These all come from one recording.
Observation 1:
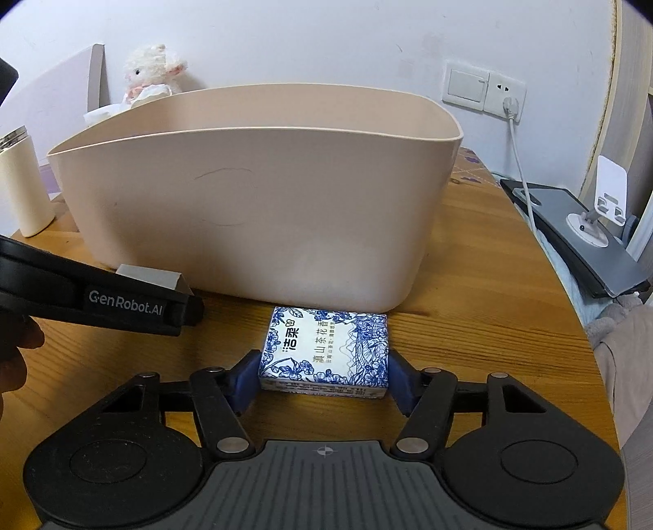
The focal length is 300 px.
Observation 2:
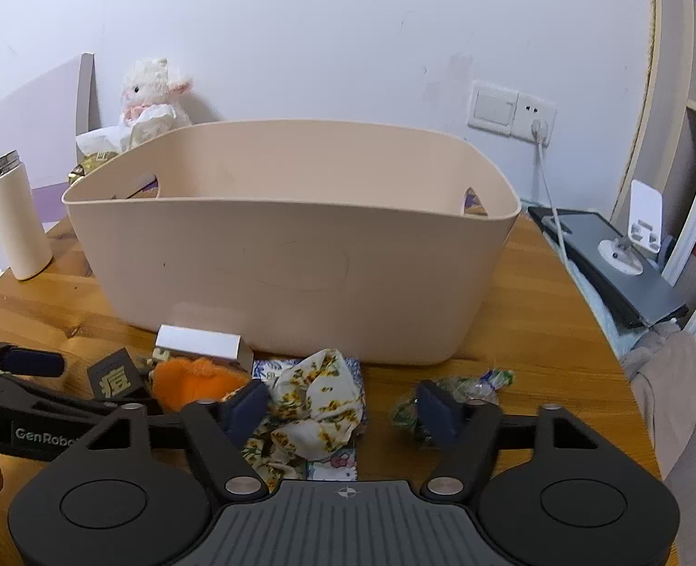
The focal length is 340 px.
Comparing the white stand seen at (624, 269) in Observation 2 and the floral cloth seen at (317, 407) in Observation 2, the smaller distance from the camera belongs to the floral cloth.
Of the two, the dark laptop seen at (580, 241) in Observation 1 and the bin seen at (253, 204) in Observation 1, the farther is the dark laptop.
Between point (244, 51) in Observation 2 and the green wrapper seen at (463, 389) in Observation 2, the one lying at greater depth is point (244, 51) in Observation 2.
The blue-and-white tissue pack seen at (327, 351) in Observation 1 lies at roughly 13 centimetres from the camera.
